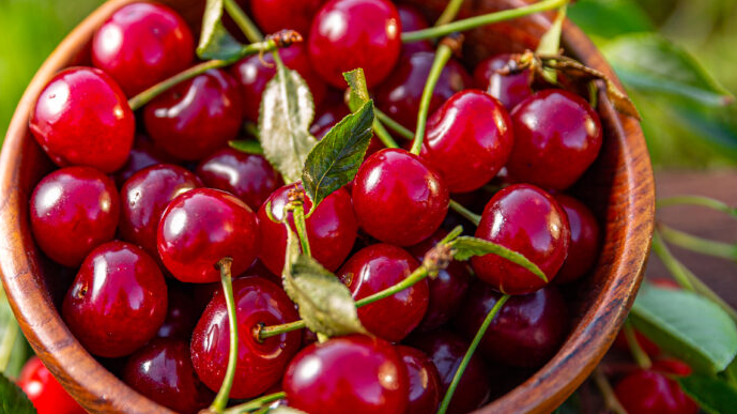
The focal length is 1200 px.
Estimate depth: the bright red cherry at (250, 348). Tell me briefly. In camera coordinates, the bright red cherry at (250, 348) has a depth of 23.7 centimetres.
From this vantage point, how far off is the cherry stem at (466, 361)? Tell me briefly. The estimated depth of the cherry stem at (466, 361) from the camera is 24.5 centimetres.
How far away from the viewer does the spot at pixel (338, 322) sit? Tell me briefly. The spot at pixel (338, 322) appears at a camera distance of 22.1 centimetres.
